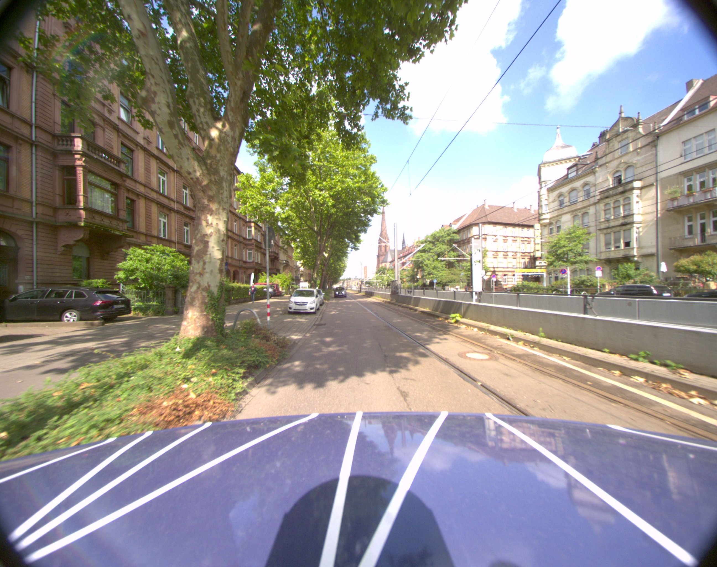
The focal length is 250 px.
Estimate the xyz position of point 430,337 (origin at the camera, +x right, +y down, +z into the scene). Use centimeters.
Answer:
(235, 168, 835)

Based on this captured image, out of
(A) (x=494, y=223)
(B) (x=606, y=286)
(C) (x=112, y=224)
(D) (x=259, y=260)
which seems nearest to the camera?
(C) (x=112, y=224)

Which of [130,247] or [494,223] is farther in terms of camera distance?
[494,223]

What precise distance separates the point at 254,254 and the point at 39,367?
3812 cm

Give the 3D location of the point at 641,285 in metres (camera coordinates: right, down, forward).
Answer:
(24.87, -0.05, 22.22)

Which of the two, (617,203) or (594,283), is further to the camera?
(617,203)

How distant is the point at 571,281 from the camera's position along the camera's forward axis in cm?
2782

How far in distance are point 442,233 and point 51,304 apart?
66473mm

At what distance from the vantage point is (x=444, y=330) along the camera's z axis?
9549 millimetres

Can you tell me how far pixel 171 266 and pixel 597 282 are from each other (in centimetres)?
3677

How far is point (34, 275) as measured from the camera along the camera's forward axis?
1206 cm

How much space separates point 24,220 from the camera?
454 inches

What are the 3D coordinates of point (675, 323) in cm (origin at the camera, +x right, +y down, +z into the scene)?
(1222, 145, 975)

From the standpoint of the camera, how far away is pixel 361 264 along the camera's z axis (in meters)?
52.0

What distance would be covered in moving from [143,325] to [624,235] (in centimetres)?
4199

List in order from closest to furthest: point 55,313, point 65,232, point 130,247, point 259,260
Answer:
1. point 55,313
2. point 65,232
3. point 130,247
4. point 259,260

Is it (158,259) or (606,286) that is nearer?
(158,259)

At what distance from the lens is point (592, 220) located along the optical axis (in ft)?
103

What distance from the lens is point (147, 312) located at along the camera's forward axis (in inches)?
500

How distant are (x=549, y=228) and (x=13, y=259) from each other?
52.4m

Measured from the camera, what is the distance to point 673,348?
3827mm

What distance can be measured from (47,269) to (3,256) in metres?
1.42

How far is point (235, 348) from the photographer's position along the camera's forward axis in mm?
5227
